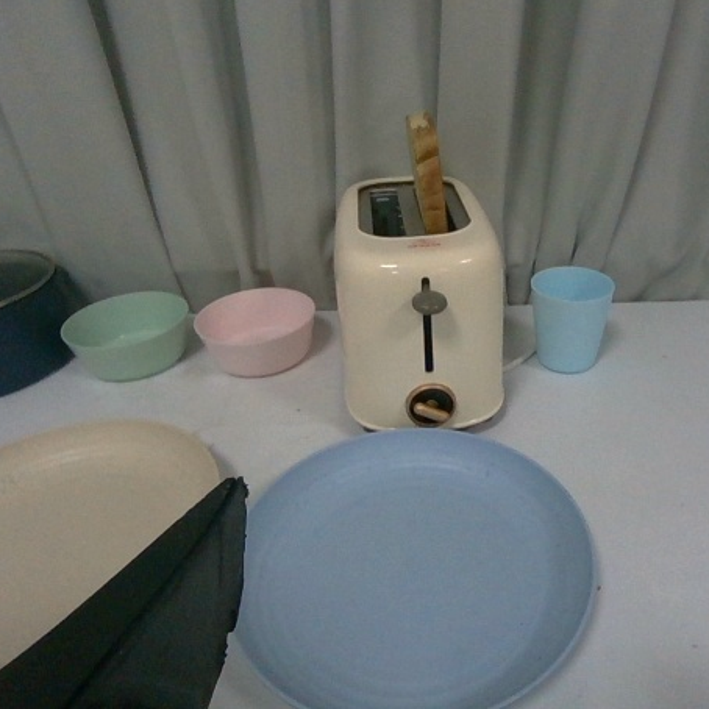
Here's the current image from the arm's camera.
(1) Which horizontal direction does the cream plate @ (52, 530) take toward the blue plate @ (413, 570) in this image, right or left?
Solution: right
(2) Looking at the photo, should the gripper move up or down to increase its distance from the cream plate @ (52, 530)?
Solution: up
